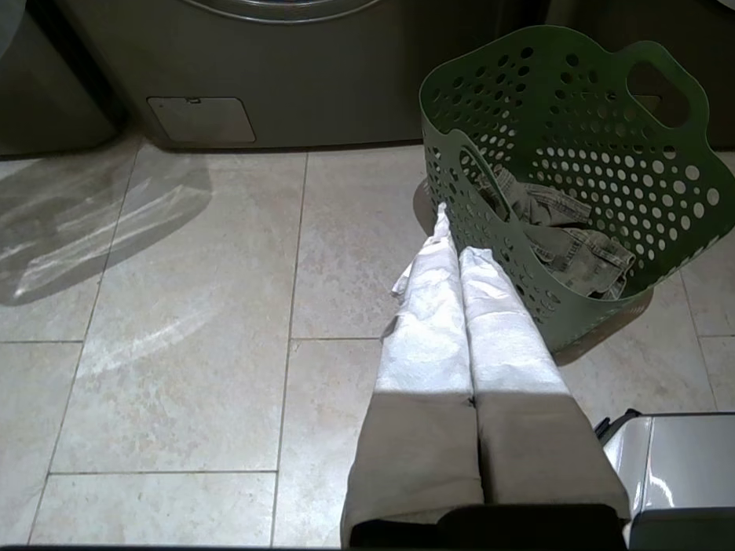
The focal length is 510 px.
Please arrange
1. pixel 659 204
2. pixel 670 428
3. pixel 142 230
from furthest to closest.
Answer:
pixel 142 230, pixel 659 204, pixel 670 428

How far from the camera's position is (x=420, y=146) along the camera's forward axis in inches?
38.71

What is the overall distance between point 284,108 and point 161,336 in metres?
0.43

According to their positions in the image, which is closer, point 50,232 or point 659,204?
point 659,204

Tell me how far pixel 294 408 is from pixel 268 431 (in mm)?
48

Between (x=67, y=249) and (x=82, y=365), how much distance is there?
226mm

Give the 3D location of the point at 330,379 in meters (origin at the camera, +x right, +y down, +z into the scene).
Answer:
(-0.056, 0.161, 0.792)

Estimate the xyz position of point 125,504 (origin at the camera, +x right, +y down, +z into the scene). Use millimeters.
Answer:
(-341, 324, 735)

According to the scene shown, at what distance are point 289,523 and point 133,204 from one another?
629mm

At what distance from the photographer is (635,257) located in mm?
743

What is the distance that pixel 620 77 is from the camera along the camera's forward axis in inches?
25.05

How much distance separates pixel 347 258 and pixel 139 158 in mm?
464

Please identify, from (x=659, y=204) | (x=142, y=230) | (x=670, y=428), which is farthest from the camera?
(x=142, y=230)

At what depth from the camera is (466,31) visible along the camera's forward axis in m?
0.77

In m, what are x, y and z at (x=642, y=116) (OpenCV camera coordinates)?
(0.358, -0.208, 0.632)

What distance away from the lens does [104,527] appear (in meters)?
0.72

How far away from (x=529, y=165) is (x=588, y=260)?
8.27 inches

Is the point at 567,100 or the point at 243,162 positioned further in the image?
the point at 243,162

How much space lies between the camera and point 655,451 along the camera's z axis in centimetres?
48.4

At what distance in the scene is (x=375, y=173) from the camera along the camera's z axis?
37.89 inches

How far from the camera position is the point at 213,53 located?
2.592 ft

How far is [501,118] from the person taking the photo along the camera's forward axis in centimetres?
79.7
